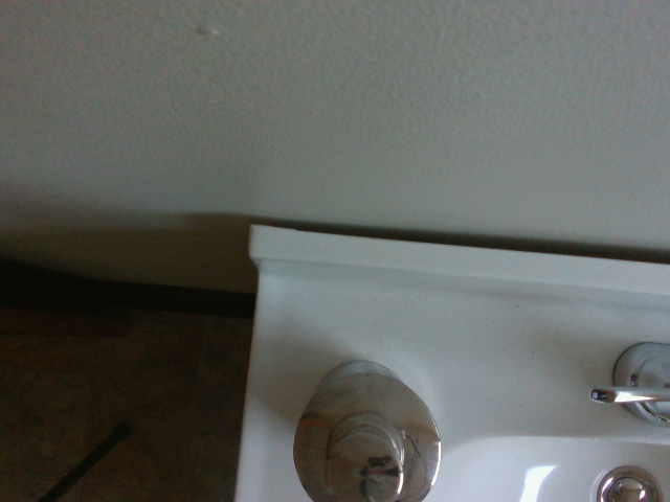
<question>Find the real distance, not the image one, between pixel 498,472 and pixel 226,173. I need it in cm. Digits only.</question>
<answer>27.1</answer>
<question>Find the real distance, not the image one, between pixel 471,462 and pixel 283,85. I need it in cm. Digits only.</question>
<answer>30.3</answer>
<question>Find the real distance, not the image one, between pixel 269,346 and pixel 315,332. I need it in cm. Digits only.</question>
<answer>3.1</answer>
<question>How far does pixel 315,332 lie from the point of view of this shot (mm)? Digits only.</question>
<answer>404</answer>
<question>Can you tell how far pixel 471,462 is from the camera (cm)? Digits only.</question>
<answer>40.7</answer>
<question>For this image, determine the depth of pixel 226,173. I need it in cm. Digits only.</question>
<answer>28.7</answer>
